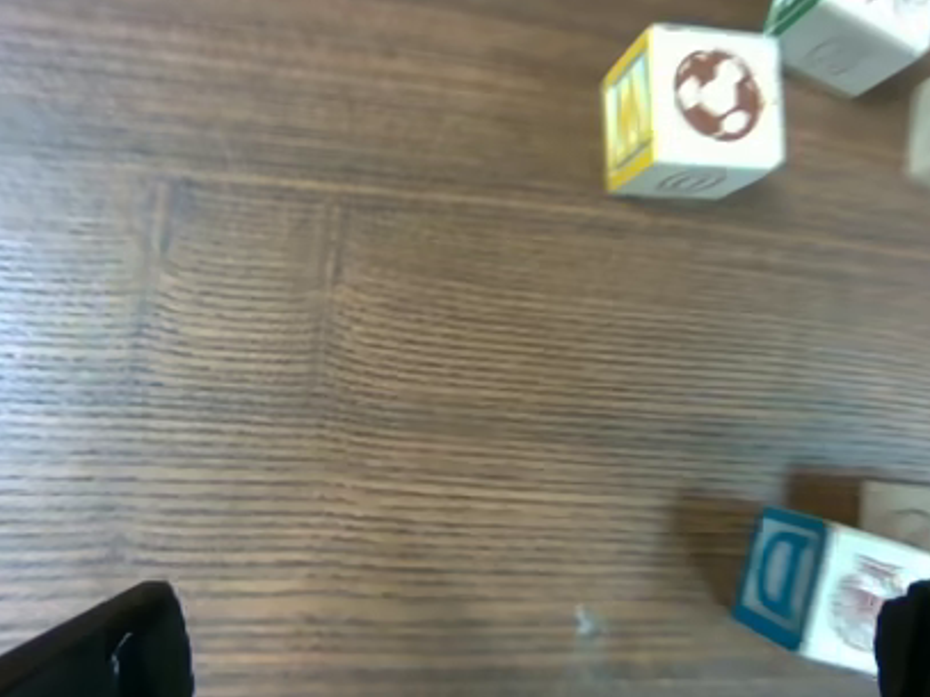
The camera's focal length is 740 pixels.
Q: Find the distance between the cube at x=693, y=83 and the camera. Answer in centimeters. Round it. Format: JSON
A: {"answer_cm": 16}
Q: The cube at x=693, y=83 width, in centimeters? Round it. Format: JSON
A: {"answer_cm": 4}
